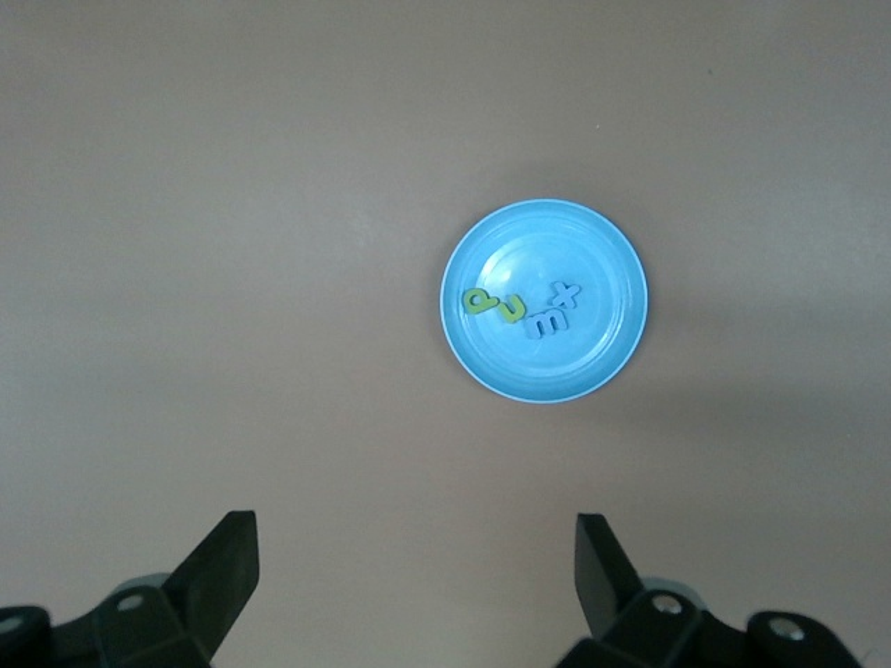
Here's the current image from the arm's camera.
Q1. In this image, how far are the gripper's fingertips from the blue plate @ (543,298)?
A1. about 40.8 centimeters

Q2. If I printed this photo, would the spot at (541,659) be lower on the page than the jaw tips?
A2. yes

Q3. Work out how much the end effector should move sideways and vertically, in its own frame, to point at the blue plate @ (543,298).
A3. 10.4 centimeters right, 7.0 centimeters up

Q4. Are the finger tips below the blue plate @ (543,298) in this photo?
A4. yes

